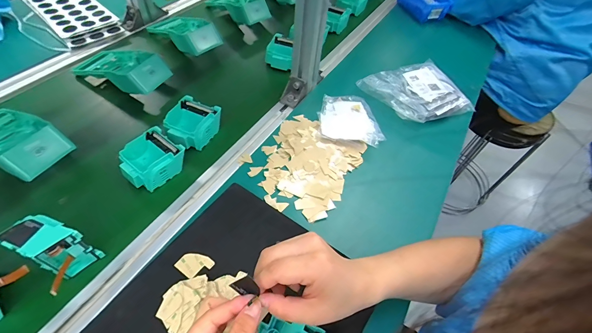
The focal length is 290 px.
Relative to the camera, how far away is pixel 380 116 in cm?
54.8

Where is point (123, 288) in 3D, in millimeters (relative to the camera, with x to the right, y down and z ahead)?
(-198, 141, 336)

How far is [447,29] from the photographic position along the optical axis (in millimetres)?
783

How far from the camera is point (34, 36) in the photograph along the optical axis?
0.626 m

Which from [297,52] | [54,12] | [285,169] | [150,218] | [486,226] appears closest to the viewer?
[150,218]

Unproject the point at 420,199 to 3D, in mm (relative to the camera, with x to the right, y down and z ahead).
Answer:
(204, 54, 481)

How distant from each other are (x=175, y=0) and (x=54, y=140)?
0.545 metres

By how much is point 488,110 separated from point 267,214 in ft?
2.635

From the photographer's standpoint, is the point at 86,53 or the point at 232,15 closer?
the point at 86,53

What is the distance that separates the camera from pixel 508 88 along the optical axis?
0.799 metres

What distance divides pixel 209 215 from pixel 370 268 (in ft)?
0.742

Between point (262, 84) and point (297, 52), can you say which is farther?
point (262, 84)

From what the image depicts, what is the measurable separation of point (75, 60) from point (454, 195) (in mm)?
1440

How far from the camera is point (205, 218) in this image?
0.398 m

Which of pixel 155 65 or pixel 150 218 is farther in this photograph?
pixel 155 65

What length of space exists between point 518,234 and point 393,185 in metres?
0.183

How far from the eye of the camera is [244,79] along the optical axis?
2.015 feet

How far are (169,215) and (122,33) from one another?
502mm

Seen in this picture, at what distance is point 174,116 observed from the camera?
49.9 centimetres

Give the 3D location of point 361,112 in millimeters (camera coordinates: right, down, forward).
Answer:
(125, -102, 556)

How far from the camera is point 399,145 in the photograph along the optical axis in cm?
50.6

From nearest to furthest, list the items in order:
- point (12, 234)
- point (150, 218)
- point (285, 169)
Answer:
point (12, 234)
point (150, 218)
point (285, 169)

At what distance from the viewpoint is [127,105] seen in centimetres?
54.3
